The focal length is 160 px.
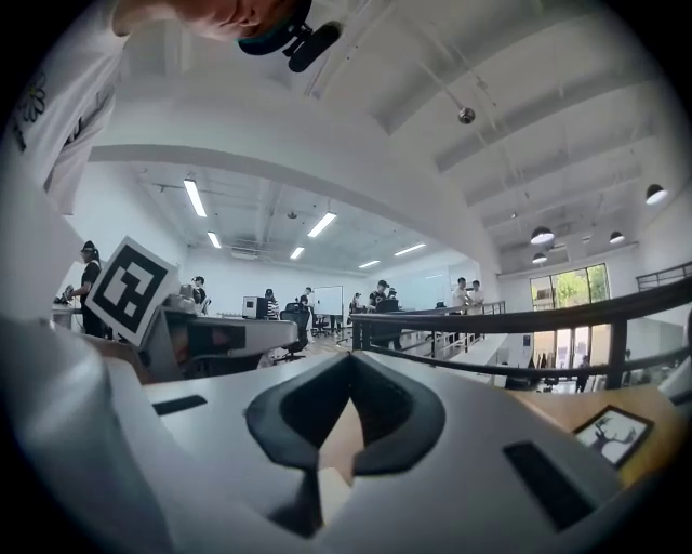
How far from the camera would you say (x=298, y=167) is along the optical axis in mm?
1202

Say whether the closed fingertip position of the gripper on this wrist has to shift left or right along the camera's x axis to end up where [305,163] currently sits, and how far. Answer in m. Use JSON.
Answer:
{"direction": "left", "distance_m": 0.382}

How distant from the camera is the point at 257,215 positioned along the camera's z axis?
3850mm

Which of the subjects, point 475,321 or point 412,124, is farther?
point 412,124

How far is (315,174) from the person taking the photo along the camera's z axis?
1276 millimetres

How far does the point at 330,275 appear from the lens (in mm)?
5733

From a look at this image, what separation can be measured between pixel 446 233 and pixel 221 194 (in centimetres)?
448.1

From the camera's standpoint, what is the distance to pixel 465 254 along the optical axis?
122.92 inches

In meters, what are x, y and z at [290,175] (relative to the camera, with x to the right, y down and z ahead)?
(-0.514, -0.830, 1.235)

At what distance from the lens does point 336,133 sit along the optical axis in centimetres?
147.4

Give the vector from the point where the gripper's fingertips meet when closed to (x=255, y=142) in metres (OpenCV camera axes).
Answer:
(-0.765, -1.118, 0.905)

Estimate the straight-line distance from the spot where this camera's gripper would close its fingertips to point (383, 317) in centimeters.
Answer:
105.7

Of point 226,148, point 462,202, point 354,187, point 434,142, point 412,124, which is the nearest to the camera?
point 226,148

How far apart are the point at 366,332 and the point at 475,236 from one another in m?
4.00

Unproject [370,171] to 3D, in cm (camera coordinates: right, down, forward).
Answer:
(22.4, -113.6, 165.6)

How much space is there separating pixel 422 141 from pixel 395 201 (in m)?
1.65

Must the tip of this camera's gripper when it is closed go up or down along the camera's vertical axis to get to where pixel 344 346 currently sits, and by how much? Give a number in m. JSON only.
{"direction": "down", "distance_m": 1.868}

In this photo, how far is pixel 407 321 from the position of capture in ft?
3.01

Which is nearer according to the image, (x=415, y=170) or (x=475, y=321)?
(x=475, y=321)

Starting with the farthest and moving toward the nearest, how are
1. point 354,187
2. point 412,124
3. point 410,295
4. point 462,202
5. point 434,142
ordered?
point 410,295 → point 462,202 → point 434,142 → point 412,124 → point 354,187

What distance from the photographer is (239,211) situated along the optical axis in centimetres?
354.1

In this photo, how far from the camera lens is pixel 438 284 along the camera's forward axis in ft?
15.84

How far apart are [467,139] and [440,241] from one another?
6.433 feet

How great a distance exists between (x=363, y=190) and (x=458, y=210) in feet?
8.92

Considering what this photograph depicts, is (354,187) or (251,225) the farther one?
(251,225)

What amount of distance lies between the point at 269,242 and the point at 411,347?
17.440 feet

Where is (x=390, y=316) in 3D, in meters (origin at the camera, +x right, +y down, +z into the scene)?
(0.270, 0.291, 1.050)
